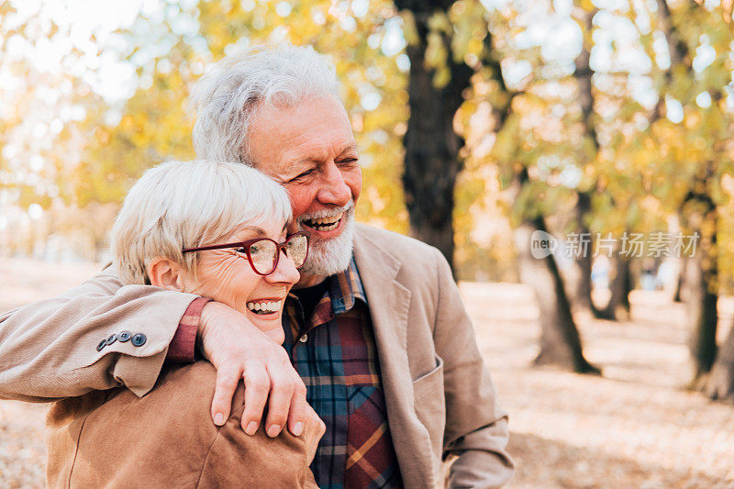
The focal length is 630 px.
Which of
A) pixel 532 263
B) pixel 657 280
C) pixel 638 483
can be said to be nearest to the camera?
pixel 638 483

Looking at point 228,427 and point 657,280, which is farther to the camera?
point 657,280

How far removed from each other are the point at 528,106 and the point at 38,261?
29795 mm

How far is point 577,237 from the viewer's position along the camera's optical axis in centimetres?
1016

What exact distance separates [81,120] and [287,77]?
22.5 feet

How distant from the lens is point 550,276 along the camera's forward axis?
10.5 meters

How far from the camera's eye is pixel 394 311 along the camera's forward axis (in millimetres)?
2076

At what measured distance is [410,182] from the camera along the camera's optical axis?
18.0 feet

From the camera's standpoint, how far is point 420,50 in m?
5.50

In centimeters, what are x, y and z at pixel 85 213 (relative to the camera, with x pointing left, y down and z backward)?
(1381, -153, -3088)

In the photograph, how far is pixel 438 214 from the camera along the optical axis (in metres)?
5.45

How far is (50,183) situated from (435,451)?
837 centimetres

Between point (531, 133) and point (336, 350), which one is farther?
point (531, 133)

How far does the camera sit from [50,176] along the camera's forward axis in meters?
8.80

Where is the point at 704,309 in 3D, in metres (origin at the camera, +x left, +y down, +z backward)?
(-4.92, 0.95, -9.17)

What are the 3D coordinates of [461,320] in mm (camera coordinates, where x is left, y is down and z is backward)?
(-342, 274, -2266)

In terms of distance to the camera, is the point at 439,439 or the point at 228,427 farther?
the point at 439,439

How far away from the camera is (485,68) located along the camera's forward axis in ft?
27.3

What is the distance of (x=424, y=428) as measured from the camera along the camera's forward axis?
1.93 meters

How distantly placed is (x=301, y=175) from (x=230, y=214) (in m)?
0.49

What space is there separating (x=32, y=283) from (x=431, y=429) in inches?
850

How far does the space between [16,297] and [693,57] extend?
16473mm

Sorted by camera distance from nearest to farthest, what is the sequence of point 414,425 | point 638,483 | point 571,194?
point 414,425 → point 571,194 → point 638,483
